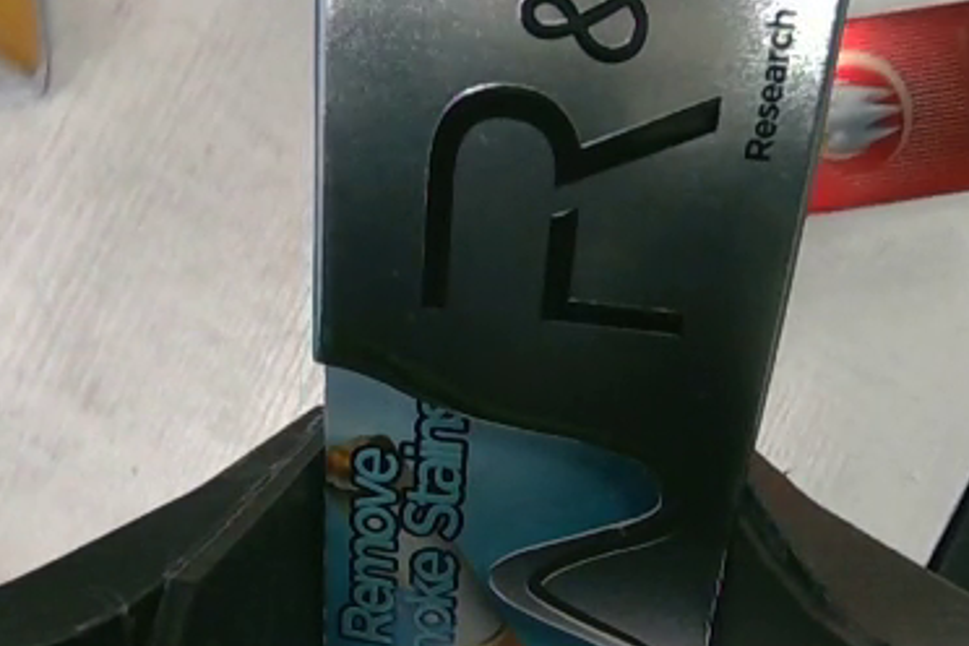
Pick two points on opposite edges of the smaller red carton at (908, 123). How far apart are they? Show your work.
True size ≈ 5.3 cm
Edge pixels: (891, 15), (920, 195)
Size in the image = √((920 − 891)² + (195 − 15)²) = 182 px
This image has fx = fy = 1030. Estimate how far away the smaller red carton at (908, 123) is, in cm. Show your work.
Depth = focal length × true size / size in the image = 1030 × 5.3 / 182 = 30.0 cm
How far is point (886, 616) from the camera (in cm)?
7.8
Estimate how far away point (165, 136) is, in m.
0.327
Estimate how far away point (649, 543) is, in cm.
11.3
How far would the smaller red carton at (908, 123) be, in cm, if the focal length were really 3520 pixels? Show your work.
Depth = focal length × true size / size in the image = 3520 × 5.3 / 182 = 102.5 cm
